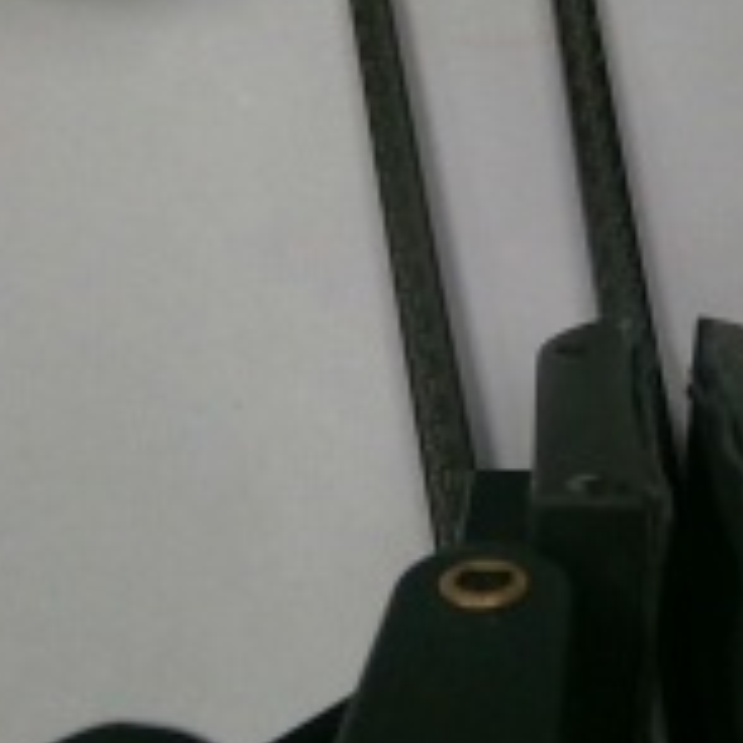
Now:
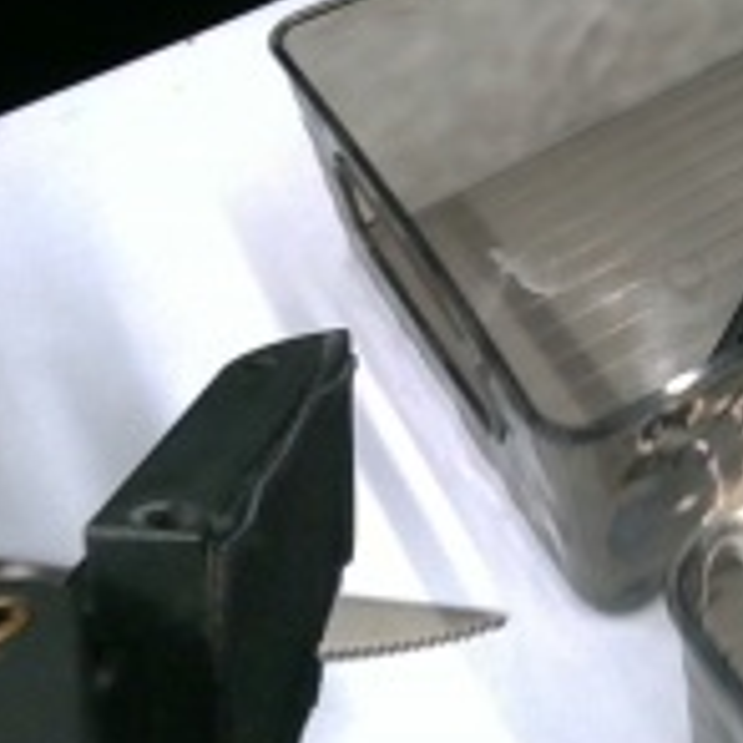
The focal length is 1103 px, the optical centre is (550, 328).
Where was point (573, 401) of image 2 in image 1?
out of view
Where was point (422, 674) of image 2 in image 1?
out of view
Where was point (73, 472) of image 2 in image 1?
out of view
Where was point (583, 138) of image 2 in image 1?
out of view
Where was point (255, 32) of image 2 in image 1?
out of view
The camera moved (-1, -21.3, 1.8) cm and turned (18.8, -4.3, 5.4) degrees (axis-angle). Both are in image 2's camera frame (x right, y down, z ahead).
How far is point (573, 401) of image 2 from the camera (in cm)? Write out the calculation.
Same point in image 1: out of view, so can't triangulate
Depth by eye ~ 28.7 cm
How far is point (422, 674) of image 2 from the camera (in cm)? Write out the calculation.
Same point in image 1: out of view, so can't triangulate
Depth by eye ~ 24.7 cm
